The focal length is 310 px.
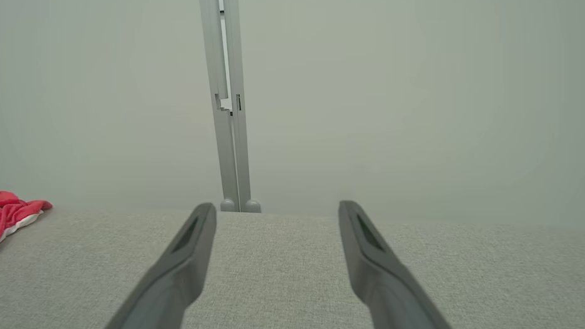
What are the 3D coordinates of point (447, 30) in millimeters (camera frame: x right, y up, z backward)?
(290, 249, -615)

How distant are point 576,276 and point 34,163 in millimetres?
1151

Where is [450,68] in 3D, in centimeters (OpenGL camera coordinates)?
(30.5, 18.5, -63.6)

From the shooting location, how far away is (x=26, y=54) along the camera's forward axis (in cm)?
70.7

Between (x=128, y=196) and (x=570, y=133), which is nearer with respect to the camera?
(x=570, y=133)

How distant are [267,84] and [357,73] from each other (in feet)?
0.62

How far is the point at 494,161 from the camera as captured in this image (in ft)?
2.25

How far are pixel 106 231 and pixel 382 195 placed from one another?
576 mm

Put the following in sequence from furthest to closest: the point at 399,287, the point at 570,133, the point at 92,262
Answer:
1. the point at 570,133
2. the point at 92,262
3. the point at 399,287

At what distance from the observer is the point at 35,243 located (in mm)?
370

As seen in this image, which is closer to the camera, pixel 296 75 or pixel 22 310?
pixel 22 310

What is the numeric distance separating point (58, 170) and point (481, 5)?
1.07 m

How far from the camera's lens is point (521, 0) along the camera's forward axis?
588 millimetres

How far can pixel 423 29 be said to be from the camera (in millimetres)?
618

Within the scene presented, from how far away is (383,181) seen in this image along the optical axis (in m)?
0.72

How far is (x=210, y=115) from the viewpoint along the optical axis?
2.353 ft

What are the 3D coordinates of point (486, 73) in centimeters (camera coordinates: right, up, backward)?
(37.3, 17.3, -63.3)

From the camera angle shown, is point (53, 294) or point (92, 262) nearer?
point (53, 294)

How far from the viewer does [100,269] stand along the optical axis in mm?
319

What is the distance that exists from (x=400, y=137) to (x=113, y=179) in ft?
2.41

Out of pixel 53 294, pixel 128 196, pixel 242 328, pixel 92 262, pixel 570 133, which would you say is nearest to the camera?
pixel 242 328

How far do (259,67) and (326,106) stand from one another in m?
0.17

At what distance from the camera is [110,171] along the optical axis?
0.79 m
